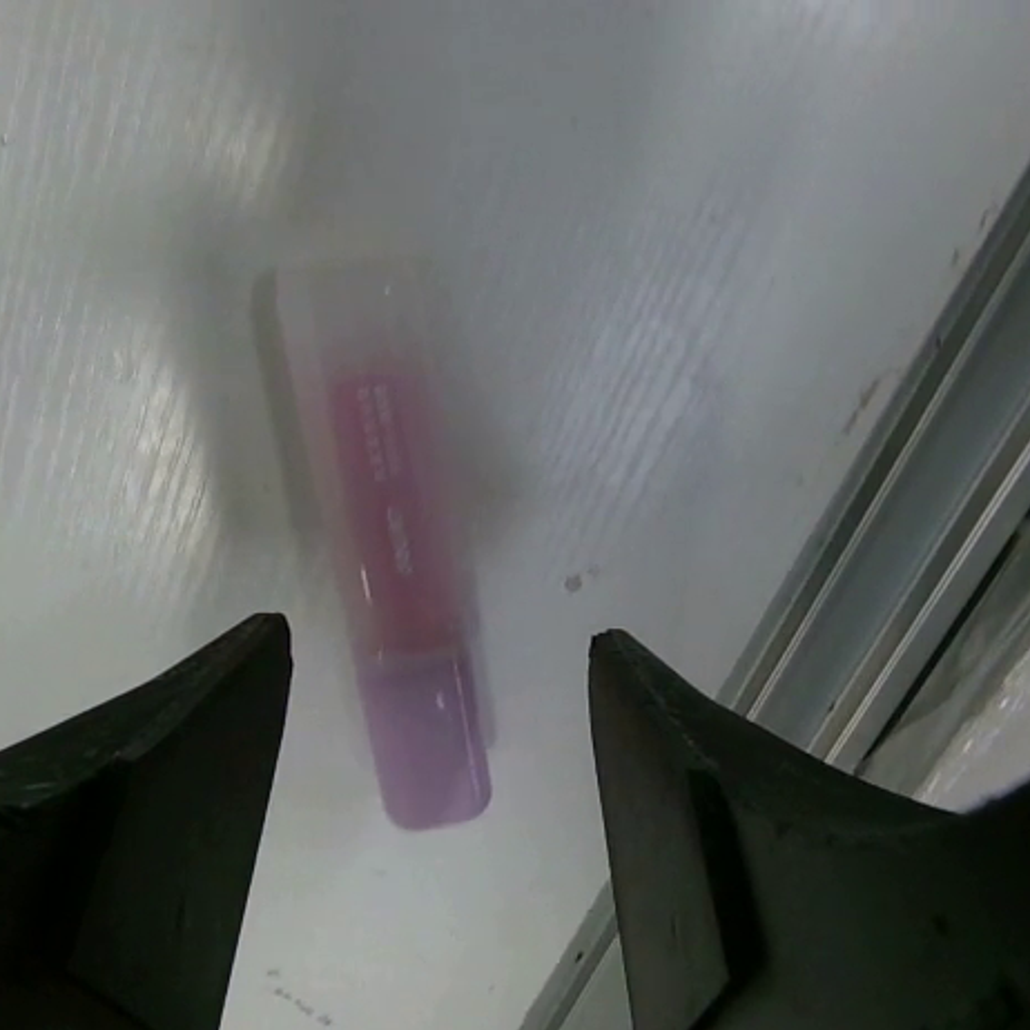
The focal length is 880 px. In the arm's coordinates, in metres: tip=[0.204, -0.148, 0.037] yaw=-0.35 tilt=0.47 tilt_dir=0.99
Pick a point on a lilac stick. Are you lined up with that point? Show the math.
Lilac stick: pixel (377, 513)
Where the gripper would land: (425, 572)
Offset right in the image ≈ -0.008 m
Offset up in the image ≈ 0.011 m
Image right, in the arm's axes = (cos(yaw), sin(yaw)) = (cos(-0.35), sin(-0.35)) = (0.939, -0.343)
Image up, in the arm's axes = (-sin(yaw), cos(yaw)) = (0.343, 0.939)
Move = offset right × image right + offset up × image up = -0.008 × (0.939, -0.343) + 0.011 × (0.343, 0.939) = (-0.004, 0.013) m
Goal = tip + move = (0.204, -0.148) + (-0.004, 0.013) = (0.200, -0.135) m
Length of the move = √((-0.004)² + 0.013²) = 0.014 m
Lined up (within 0.02 m)? 0.014 < 0.02, so yes
